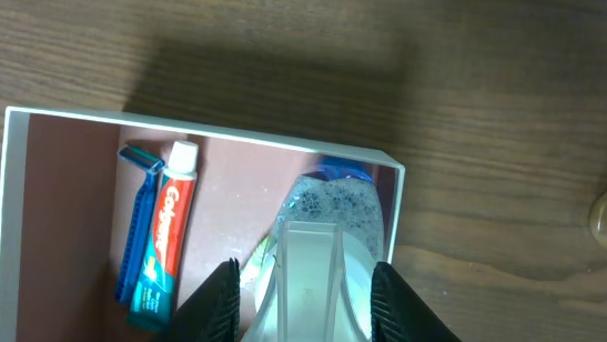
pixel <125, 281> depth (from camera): 0.261 metres.
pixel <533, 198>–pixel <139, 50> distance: 0.290 metres.
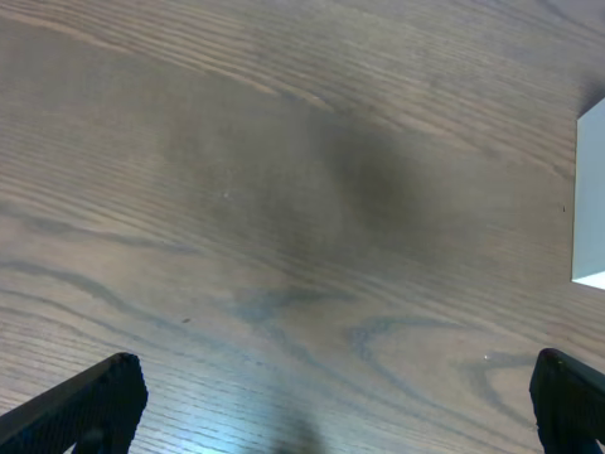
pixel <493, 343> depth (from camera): 0.357 metres.
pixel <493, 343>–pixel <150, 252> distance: 0.318 metres.
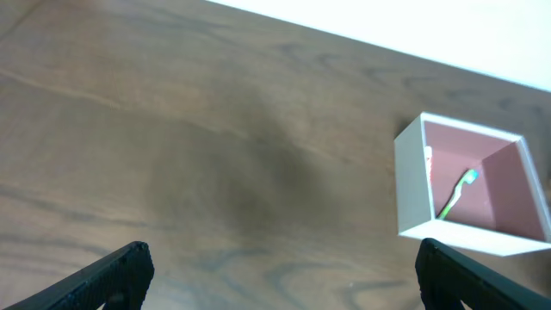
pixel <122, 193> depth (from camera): 0.425 metres.
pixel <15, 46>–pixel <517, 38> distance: 1.025 metres.
